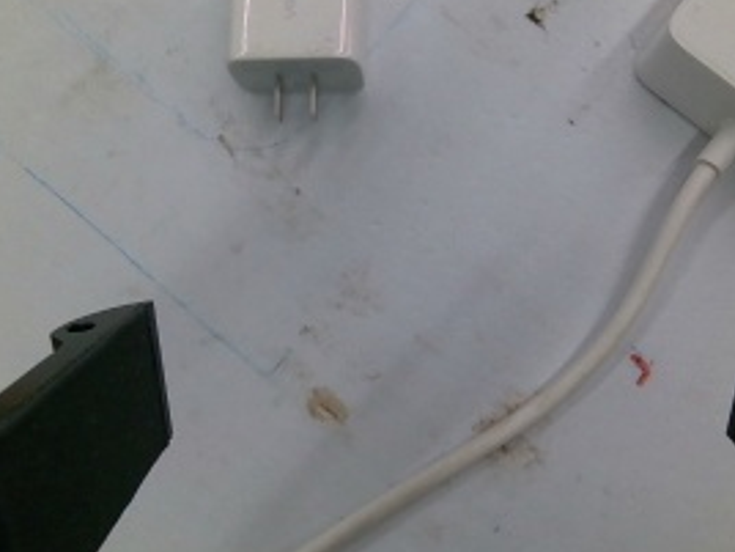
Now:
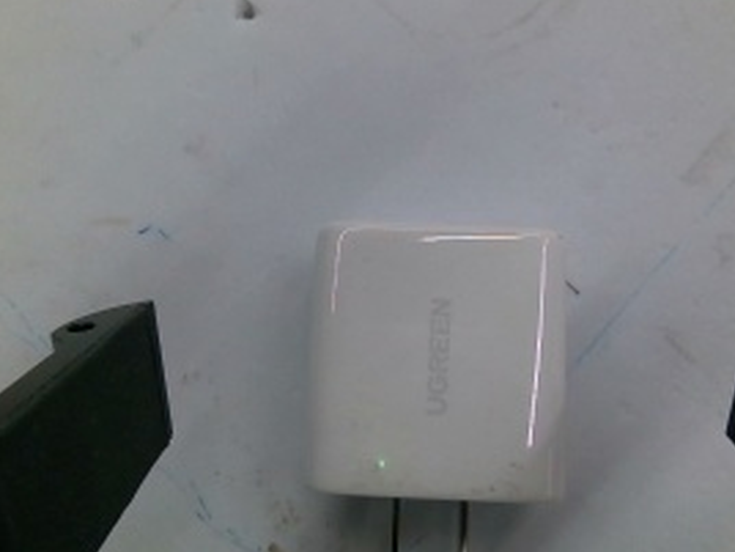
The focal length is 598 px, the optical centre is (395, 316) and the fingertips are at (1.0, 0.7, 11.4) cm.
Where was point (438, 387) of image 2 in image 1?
[290, 4]
